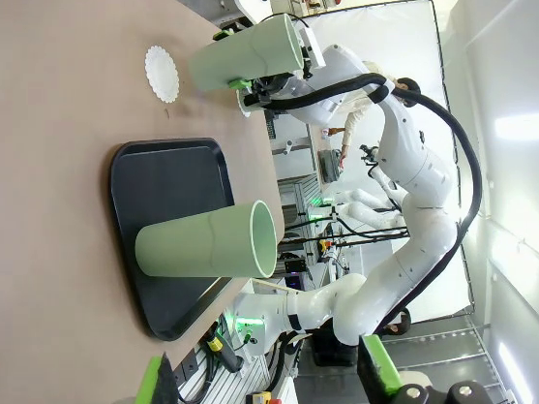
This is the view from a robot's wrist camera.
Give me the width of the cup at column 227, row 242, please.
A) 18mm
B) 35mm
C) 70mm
C)

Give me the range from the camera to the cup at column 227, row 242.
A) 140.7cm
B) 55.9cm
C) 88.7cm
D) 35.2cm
D)

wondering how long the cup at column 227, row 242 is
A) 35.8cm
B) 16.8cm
B)

